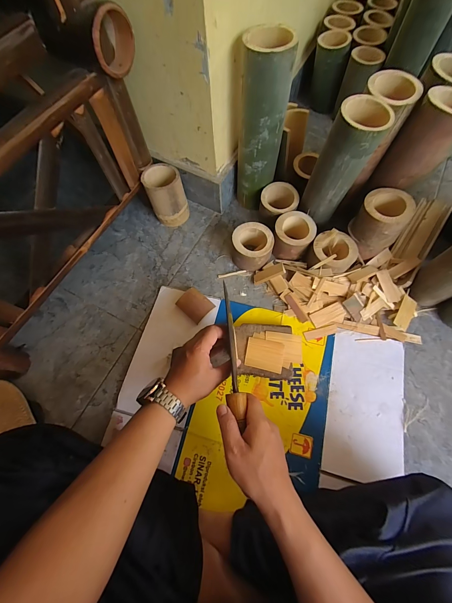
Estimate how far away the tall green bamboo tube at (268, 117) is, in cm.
54.6
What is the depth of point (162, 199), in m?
0.60
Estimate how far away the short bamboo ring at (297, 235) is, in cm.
60.1
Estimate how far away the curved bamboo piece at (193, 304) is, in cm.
57.0
